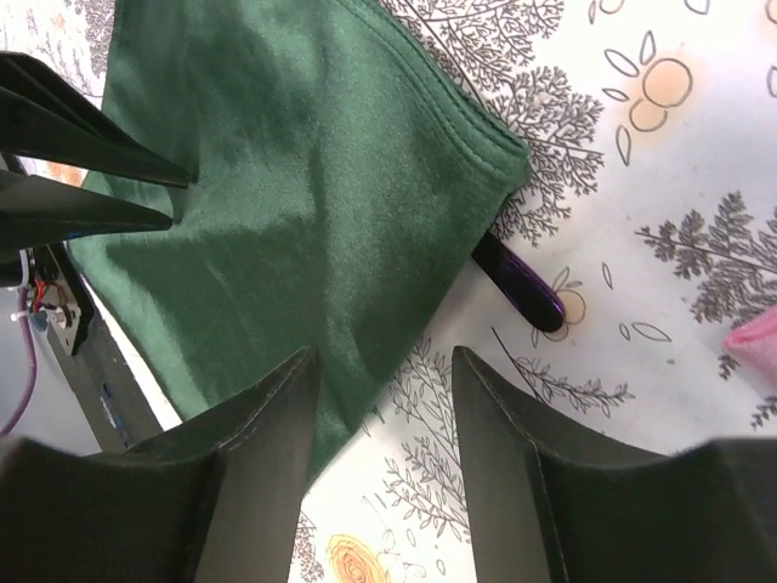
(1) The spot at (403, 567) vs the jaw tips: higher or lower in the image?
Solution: lower
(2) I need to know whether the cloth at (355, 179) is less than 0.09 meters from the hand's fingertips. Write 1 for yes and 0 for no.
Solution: 1
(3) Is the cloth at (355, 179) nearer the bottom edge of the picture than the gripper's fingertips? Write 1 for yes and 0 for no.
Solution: 0
